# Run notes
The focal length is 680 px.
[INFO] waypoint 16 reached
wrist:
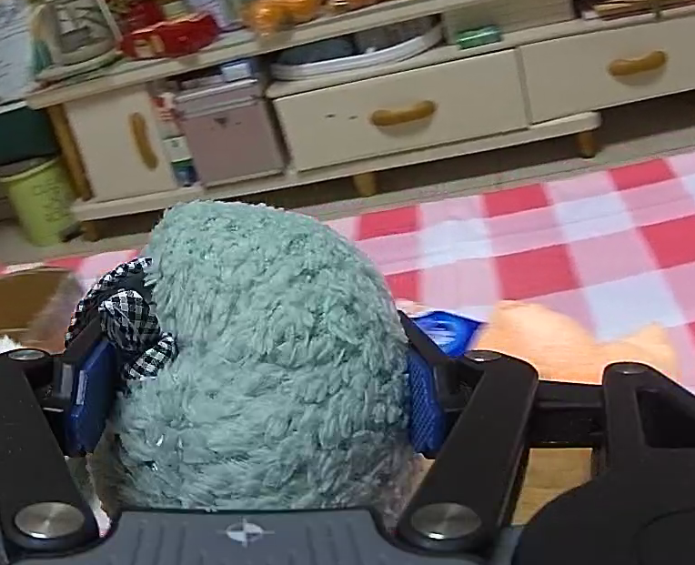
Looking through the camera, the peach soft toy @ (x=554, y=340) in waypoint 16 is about 25 cm away.
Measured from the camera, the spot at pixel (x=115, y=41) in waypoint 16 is 139 cm away.
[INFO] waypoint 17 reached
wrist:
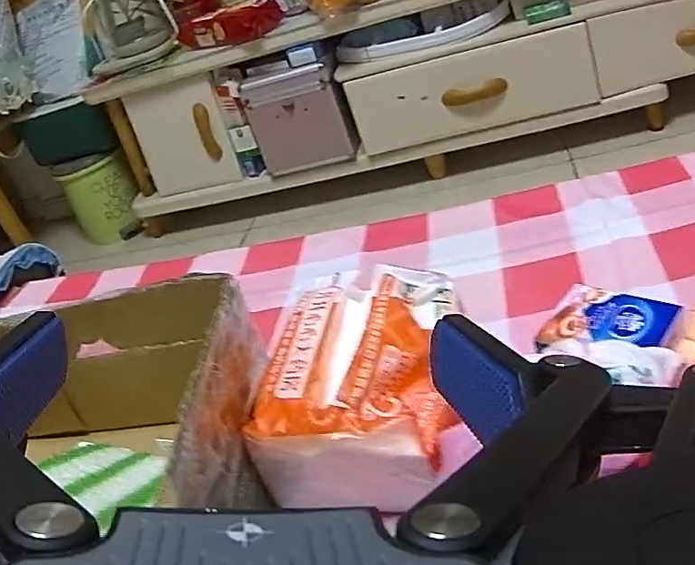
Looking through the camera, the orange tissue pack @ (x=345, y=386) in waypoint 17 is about 29 cm away.
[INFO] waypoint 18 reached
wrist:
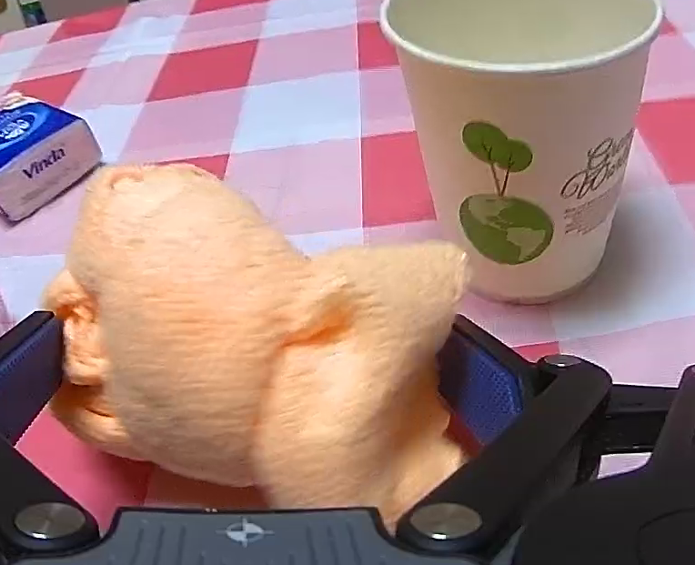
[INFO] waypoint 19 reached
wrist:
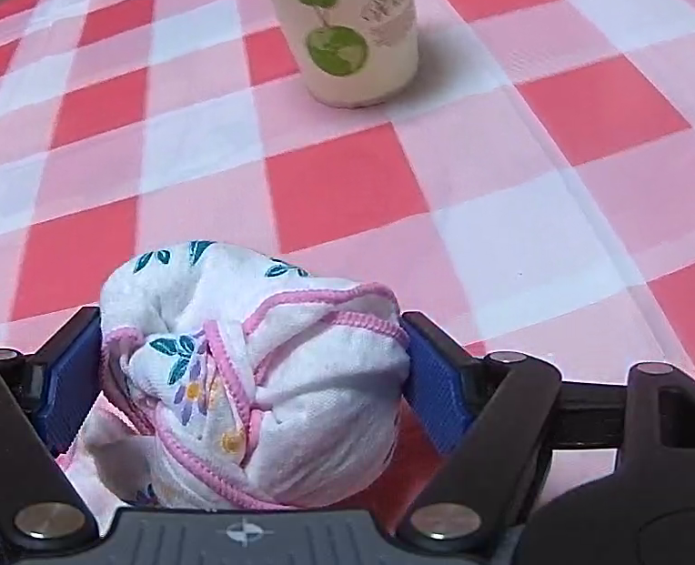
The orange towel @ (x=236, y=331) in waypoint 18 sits 10 cm from the camera.
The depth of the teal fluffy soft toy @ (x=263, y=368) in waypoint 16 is 10 cm.
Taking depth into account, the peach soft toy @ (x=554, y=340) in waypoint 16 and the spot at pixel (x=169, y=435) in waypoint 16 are 19 cm apart.
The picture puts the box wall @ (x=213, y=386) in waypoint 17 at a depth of 27 cm.
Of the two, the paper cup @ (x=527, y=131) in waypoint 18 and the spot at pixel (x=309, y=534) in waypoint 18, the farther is the paper cup @ (x=527, y=131) in waypoint 18.
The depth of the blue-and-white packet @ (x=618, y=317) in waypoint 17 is 32 cm.
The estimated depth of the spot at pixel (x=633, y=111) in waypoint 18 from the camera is 14 cm.
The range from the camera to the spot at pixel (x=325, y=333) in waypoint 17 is 31 cm.
